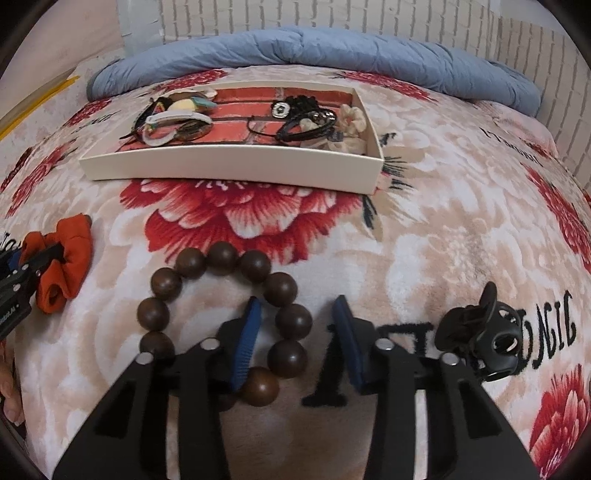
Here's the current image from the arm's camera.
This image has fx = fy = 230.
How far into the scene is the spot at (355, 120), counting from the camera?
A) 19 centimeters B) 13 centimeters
A
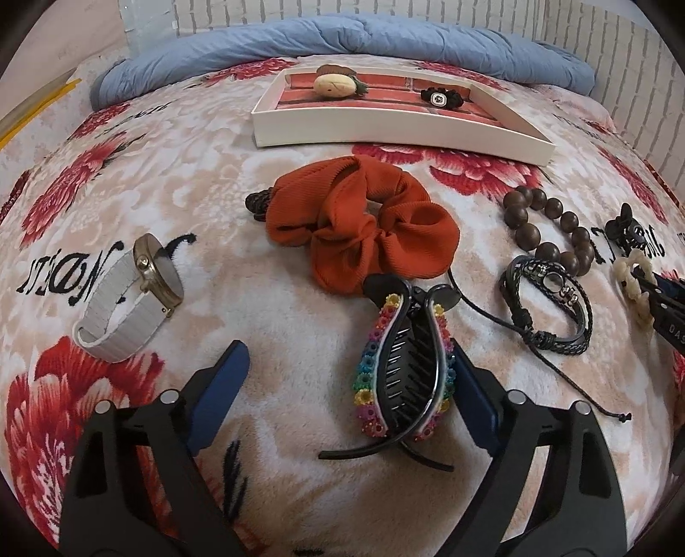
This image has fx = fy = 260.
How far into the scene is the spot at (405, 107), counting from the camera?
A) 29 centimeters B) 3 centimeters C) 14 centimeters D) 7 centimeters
A
